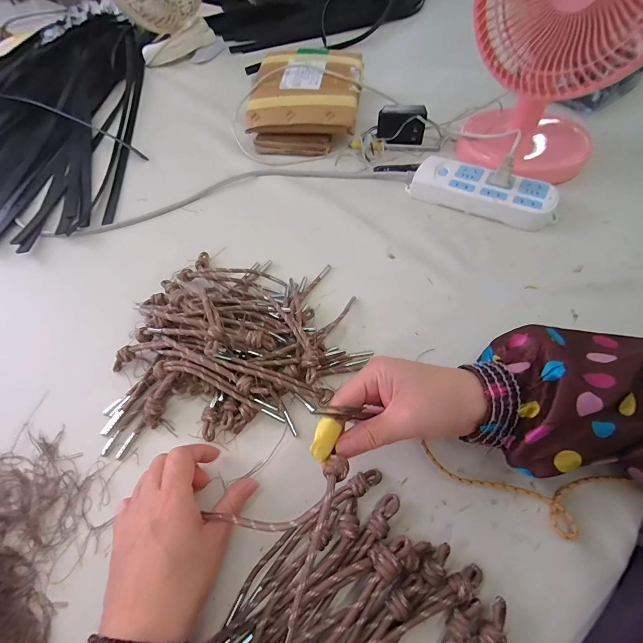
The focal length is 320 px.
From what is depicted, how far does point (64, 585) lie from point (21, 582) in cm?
3.2

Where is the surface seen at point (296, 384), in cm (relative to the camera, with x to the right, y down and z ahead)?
(-2.3, 5.8, 29.6)

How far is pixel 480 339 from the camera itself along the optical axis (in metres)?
0.34

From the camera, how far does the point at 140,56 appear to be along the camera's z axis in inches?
30.77

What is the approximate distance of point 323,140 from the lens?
1.786 ft

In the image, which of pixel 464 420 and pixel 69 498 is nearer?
pixel 464 420

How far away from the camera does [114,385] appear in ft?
1.10

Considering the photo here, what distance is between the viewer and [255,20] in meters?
0.91

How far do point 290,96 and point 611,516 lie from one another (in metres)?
0.66

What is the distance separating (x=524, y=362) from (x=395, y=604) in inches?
7.20

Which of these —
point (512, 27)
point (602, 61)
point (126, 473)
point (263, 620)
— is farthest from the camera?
point (512, 27)

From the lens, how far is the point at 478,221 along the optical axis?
0.43 m

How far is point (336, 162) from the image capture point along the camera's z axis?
0.53 metres

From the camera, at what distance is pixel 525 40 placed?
401mm

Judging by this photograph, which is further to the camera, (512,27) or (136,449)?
(512,27)

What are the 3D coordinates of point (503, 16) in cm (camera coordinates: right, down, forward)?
(23.9, -40.1, 42.2)

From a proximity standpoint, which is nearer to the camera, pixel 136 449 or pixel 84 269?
pixel 136 449

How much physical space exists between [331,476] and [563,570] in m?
0.18

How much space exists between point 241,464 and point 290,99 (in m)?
0.55

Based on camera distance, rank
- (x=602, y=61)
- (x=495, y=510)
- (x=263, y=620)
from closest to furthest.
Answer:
(x=263, y=620) → (x=495, y=510) → (x=602, y=61)

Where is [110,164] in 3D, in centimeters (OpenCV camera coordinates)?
(-36.3, -27.0, 55.3)

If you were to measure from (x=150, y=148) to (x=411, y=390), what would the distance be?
624mm

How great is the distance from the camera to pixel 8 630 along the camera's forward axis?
221 mm
